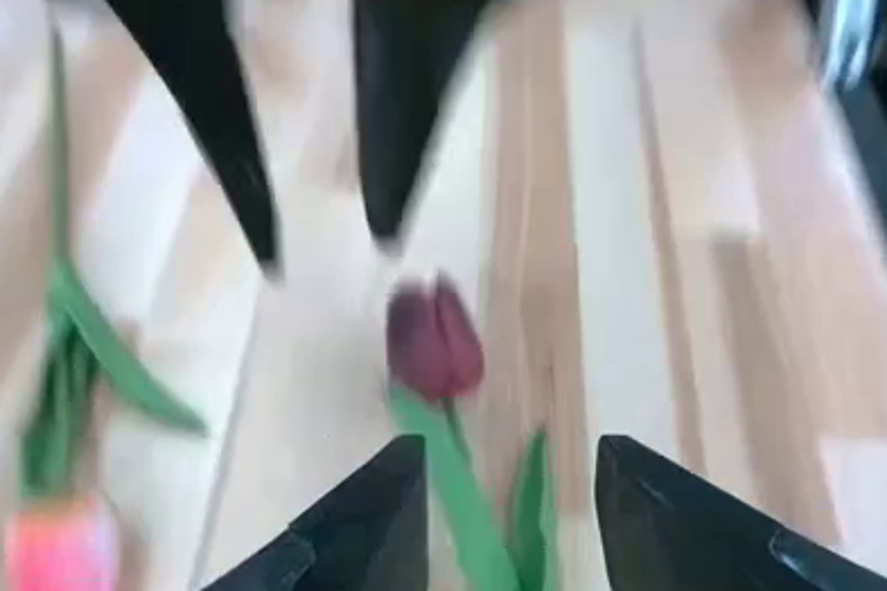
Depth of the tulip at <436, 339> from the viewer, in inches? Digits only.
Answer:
10.0
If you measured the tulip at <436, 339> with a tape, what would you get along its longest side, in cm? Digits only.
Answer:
4.4
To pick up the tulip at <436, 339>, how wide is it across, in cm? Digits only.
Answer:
3.1
